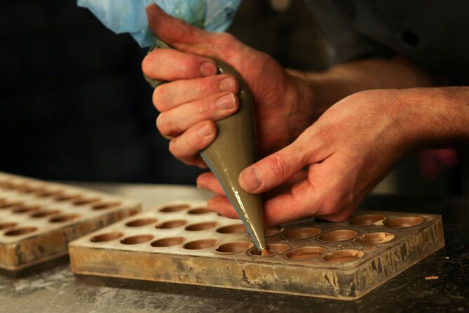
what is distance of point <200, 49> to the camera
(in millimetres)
850 millimetres
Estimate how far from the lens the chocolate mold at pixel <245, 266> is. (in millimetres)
700 millimetres
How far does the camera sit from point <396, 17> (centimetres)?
103.2 centimetres
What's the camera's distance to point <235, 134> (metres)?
0.770 metres
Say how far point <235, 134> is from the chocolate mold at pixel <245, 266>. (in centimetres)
12.0 centimetres
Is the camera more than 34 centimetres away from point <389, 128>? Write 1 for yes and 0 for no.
1
